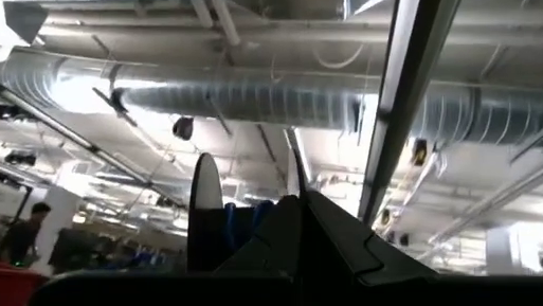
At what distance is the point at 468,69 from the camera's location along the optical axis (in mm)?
2510

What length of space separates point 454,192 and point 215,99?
10.855 ft

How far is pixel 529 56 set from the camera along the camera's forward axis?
7.521 feet

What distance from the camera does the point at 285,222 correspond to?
8.1cm

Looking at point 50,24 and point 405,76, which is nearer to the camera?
point 405,76

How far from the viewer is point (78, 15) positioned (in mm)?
2822

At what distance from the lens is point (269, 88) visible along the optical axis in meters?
2.782

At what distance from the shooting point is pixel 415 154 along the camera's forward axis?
3.546m

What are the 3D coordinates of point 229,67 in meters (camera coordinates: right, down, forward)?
(-0.365, -0.741, 2.955)

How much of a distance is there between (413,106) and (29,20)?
107.08 inches

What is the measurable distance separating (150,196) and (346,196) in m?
3.093

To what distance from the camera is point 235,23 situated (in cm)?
248.2

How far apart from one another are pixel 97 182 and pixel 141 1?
12.549ft

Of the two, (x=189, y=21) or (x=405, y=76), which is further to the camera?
(x=189, y=21)

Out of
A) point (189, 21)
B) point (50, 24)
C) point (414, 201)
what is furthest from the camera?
point (414, 201)

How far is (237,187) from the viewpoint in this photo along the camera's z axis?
5.609m

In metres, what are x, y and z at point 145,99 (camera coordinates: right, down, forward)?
(-1.162, -0.499, 3.153)

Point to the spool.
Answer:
(205, 212)
